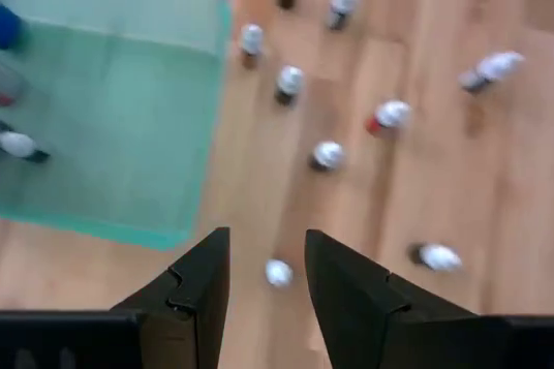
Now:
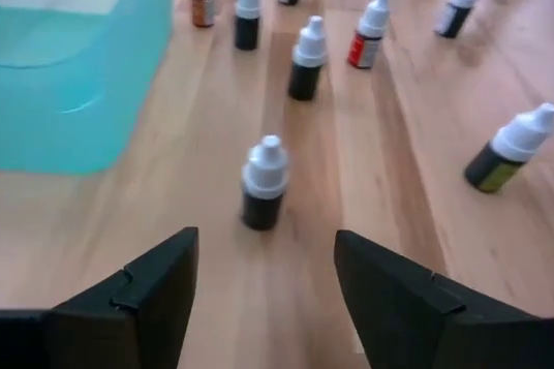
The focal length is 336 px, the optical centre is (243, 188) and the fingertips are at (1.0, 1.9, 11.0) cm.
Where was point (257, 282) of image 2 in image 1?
[267, 319]
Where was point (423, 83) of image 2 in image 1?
[419, 159]
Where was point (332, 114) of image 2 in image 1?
[338, 188]
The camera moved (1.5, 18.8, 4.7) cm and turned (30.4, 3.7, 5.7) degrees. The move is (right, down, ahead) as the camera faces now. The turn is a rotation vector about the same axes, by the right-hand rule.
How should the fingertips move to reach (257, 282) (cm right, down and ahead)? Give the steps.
Match in image 1: (267, 319)
Lens distortion: small
With the camera's turn undone = (267, 319) rotated by (-30.4, -3.7, -5.7) degrees = (282, 607)
Shift in y = 607 - 282 = 325 px
Pixels from centre = 607 - 188 = 419 px
Depth = (focal length * move down - pixels from centre * move ahead) / shift = (336 * 18.8 - 419 * 4.7) / 325 = (6316.8 - 1969.3) / 325 = 4347.5 / 325 = 13.4 cm
Right of the camera = (x - centre x) * depth / focal length = (257 - 243) * 13.4 / 336 = 0.6 cm
Down from the camera = (y - centre y) * depth / focal length = (282 - 188) * 13.4 / 336 = 3.7 cm
From the fingertips = (right, down, depth) - fingertips = (0.6, 3.7, 13.4) - (1.0, 1.9, 11.0) = (-0.4, 1.8, 2.4) cm
Between the fingers? no
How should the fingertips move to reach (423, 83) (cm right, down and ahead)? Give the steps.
Match in image 1: (419, 159)
Lens distortion: small
With the camera's turn undone = (419, 159) rotated by (-30.4, -3.7, -5.7) degrees = (411, 327)
Shift in y = 327 - 83 = 244 px
Pixels from centre = 327 - 188 = 139 px
Depth = (focal length * move down - pixels from centre * move ahead) / shift = (336 * 18.8 - 139 * 4.7) / 244 = (6316.8 - 653.3) / 244 = 5663.5 / 244 = 23.2 cm
Right of the camera ≈ 12.6 cm
Down from the camera ≈ -7.4 cm
From the fingertips = (right, down, depth) - fingertips = (12.6, -7.4, 23.2) - (1.0, 1.9, 11.0) = (11.6, -9.3, 12.2) cm
Between the fingers? no
